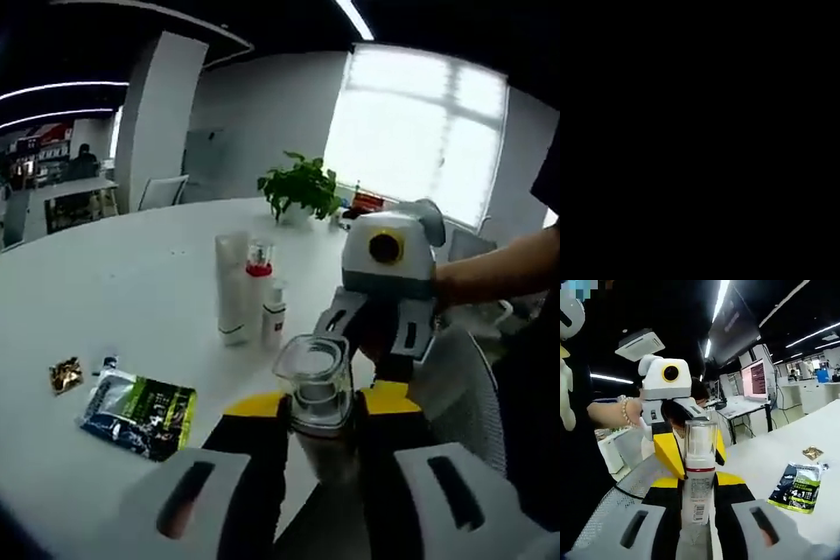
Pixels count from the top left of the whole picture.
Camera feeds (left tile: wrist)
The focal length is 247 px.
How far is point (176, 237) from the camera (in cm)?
74.6
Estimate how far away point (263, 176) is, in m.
2.819
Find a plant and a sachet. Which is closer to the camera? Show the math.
Plant: at (301, 188), depth: about 101.9 cm
Sachet: at (142, 414), depth: about 22.4 cm
Comparison: 22.4 < 101.9
Closer to the camera: sachet
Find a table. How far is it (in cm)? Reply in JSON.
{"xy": [108, 303], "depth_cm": 38.1}
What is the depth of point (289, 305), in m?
0.535
